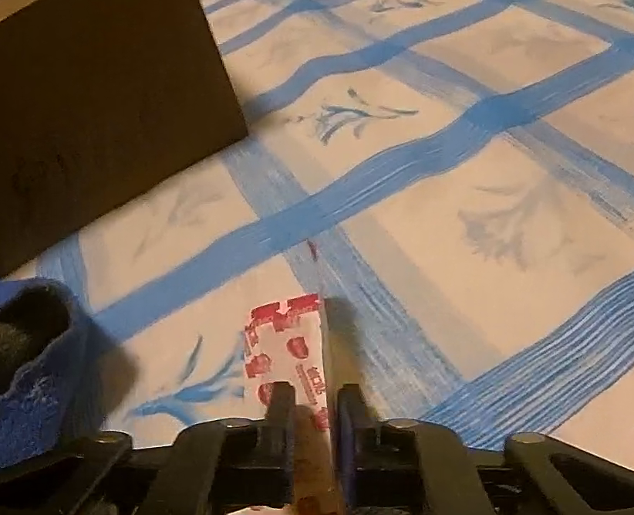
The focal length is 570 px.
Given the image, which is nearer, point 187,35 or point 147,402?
point 147,402

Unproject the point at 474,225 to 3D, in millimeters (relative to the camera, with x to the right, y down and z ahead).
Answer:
(61, -12, 216)

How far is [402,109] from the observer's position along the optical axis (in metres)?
0.29

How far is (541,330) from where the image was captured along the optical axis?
174 millimetres

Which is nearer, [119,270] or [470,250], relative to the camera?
[470,250]

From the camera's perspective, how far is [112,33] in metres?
0.25

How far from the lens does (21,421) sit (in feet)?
0.54

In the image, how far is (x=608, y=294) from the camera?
175mm

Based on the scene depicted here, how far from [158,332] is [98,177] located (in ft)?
0.35

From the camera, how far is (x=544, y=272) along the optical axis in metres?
0.19

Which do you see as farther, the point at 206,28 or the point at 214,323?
the point at 206,28

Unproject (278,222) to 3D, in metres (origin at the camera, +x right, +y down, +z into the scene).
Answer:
(-0.017, -0.015, 0.250)

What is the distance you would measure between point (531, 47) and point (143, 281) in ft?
0.81

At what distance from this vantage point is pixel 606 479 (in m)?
0.07

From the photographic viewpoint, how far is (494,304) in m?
0.19

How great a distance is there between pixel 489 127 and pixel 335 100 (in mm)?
93

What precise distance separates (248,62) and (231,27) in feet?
0.30
